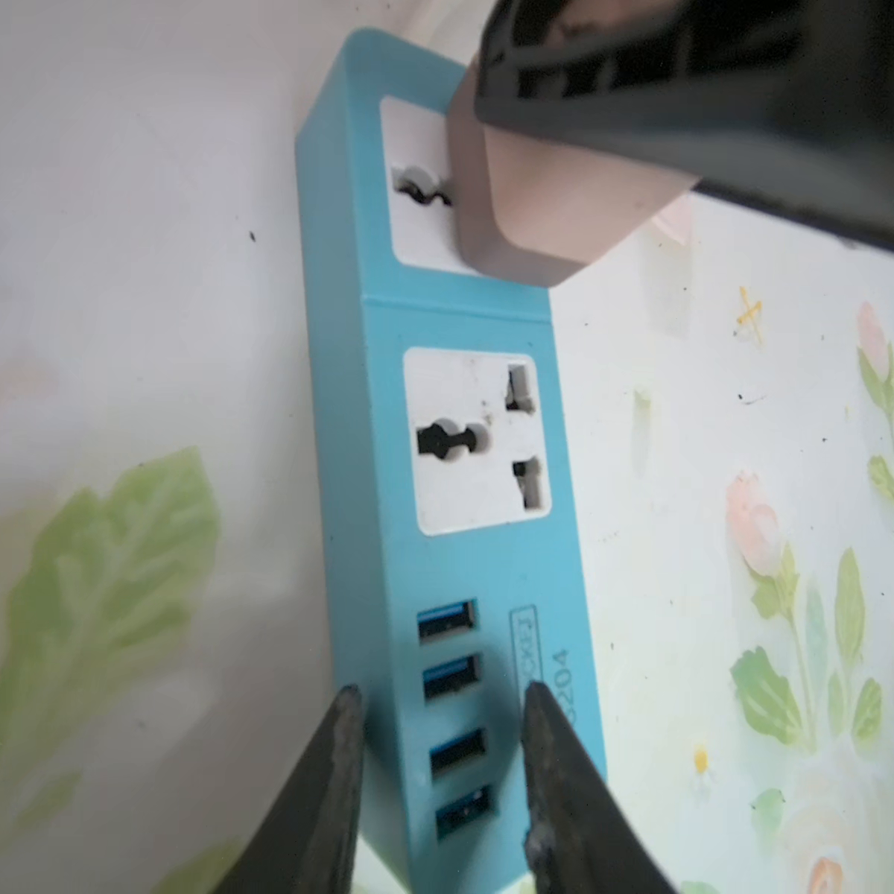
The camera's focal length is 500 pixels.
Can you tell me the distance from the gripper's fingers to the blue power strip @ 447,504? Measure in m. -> 0.038 m.
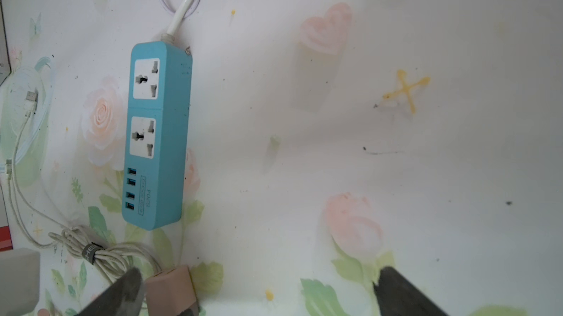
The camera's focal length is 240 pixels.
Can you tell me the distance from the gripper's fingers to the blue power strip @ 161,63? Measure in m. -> 0.184 m.
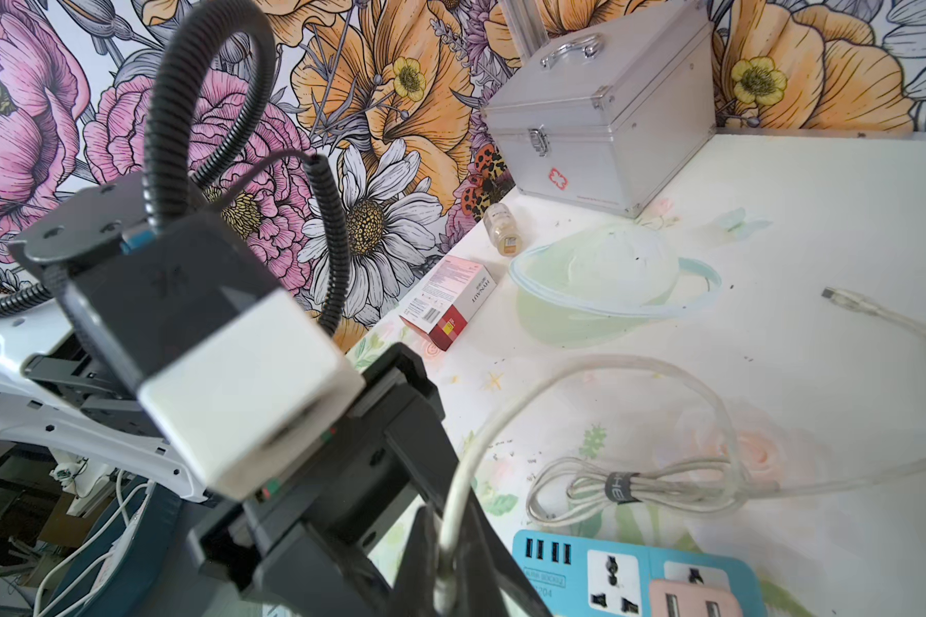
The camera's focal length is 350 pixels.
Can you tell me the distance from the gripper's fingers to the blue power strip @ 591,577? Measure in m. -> 0.230 m.
